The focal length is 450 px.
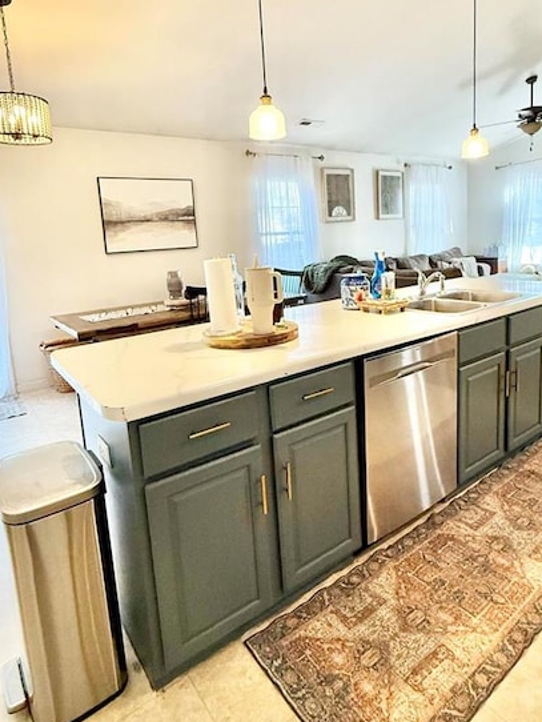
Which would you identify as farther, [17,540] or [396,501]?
[396,501]

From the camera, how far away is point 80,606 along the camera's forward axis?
141cm

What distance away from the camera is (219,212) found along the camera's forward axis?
5.23m

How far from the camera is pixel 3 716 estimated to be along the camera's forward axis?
154 centimetres

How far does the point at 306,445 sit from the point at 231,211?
14.1 ft

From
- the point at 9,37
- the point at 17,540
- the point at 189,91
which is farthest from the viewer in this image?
the point at 189,91

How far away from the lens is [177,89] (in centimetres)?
380

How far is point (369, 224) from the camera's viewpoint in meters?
6.70

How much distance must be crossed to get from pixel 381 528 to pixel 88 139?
428 cm

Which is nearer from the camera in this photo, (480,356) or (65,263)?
(480,356)

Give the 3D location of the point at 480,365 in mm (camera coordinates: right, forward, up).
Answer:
(1006, 2144, -10)

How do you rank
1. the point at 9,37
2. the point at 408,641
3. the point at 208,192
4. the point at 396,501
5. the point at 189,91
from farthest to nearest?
the point at 208,192, the point at 189,91, the point at 9,37, the point at 396,501, the point at 408,641

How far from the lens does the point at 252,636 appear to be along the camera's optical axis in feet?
5.50

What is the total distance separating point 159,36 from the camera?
3.01 metres

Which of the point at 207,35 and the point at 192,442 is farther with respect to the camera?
the point at 207,35

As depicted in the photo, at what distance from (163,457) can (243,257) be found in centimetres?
448

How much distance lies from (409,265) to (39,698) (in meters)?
6.23

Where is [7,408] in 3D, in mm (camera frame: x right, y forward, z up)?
(-2210, 4034, -361)

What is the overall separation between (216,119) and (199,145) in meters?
0.53

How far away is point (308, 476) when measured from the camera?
1.64 meters

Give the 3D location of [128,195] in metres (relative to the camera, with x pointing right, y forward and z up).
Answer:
(-1.46, 4.57, 1.73)

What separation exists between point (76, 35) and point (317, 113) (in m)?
2.70

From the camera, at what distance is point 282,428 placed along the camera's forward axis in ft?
5.02
